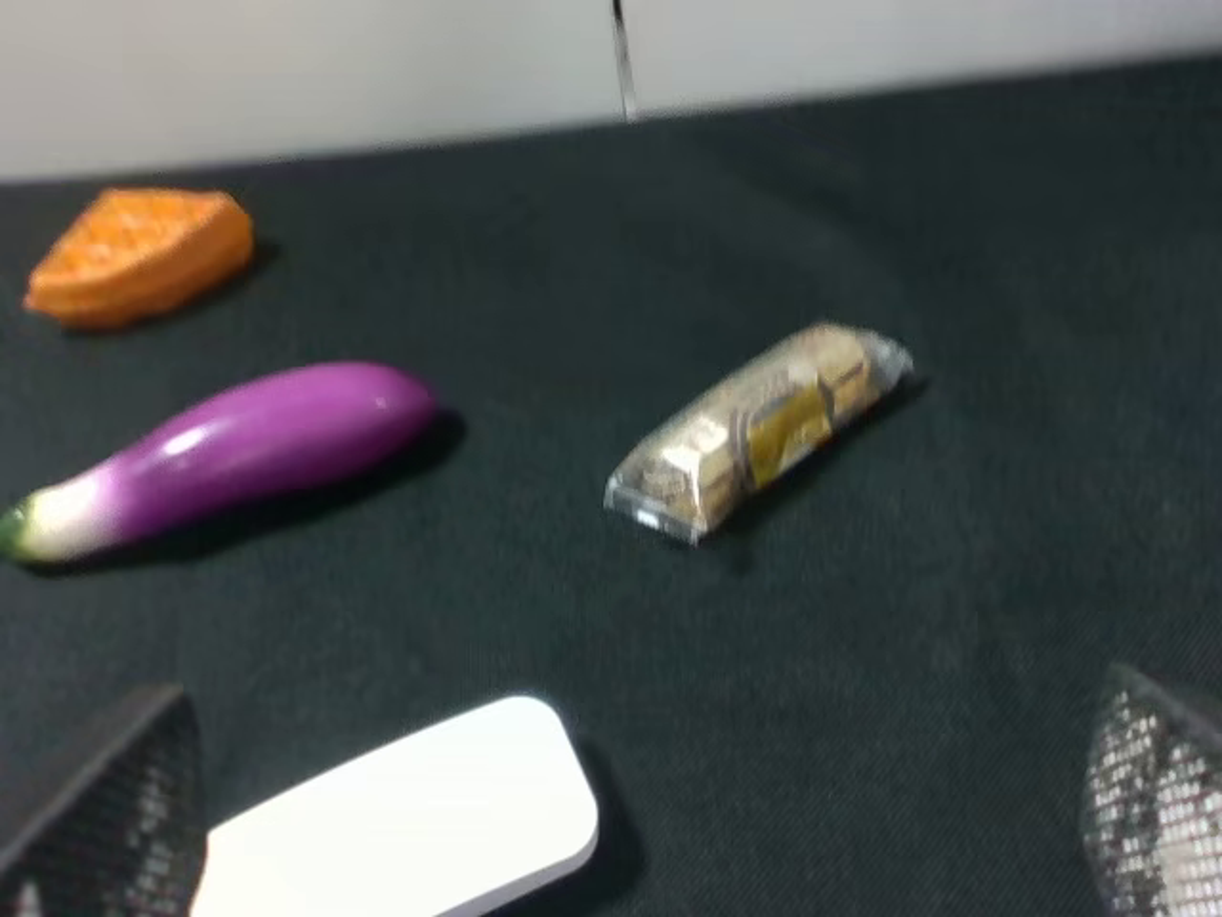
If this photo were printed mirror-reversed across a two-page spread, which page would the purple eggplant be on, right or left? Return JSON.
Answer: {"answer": "right"}
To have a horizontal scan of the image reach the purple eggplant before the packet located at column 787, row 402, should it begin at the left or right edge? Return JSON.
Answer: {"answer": "left"}
